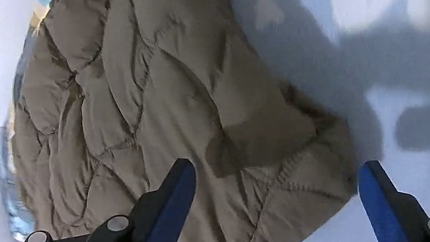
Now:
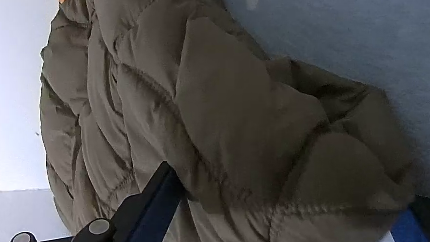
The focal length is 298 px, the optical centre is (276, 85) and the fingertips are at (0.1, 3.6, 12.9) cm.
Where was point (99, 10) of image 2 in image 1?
out of view
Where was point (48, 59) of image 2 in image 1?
[58, 12]
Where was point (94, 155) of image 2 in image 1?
[98, 115]
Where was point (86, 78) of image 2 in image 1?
[100, 44]
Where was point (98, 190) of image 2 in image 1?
[92, 145]
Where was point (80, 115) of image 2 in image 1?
[80, 72]
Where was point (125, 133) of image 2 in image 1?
[140, 104]
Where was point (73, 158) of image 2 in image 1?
[64, 110]
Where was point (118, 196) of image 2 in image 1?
[116, 157]
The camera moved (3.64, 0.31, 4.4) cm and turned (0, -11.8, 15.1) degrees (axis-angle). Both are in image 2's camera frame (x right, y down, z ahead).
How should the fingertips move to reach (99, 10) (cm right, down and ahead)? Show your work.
Same point in image 1: out of view, so can't triangulate
Depth ≈ 14.2 cm
Right of the camera ≈ -9.9 cm
Down from the camera ≈ -4.2 cm
From the fingertips = (right, down, depth) - fingertips = (-9.9, -4.2, 14.2) - (0.1, 3.6, 12.9) = (-10.0, -7.8, 1.3) cm
Between the fingers? no
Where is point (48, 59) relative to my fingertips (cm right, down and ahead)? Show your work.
Same point in image 1: (58, 12)
Lens distortion: large, but it mostly cancels out here
Corrected for the turn = (58, 12) rotated by (0, 11.8, -15.1) degrees = (131, 65)
Parallax in x = 131 - 48 = 83 px
Pixels from centre = 131 - 276 = -145 px
Depth = (focal length × move right - pixels from centre × move ahead) / parallax = (298 × 3.64 - (-145) × 4.4) / 83 = (1084.72 - (-638)) / 83 = 1722.72 / 83 = 20.8 cm
Right of the camera ≈ -20.3 cm
Down from the camera ≈ -2.3 cm
From the fingertips = (right, down, depth) - fingertips = (-20.3, -2.3, 20.8) - (0.1, 3.6, 12.9) = (-20.4, -5.9, 7.9) cm
Between the fingers? no
